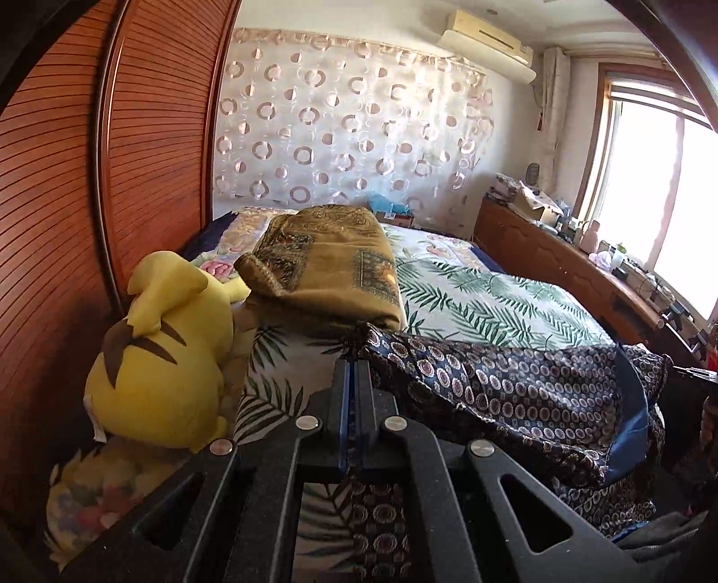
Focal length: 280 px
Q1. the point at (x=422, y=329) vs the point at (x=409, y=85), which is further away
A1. point at (x=409, y=85)

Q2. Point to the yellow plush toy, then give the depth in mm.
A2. (x=166, y=354), 316 mm

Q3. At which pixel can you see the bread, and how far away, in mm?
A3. Not in this picture.

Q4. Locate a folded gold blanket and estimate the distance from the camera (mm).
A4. (x=328, y=264), 309 mm

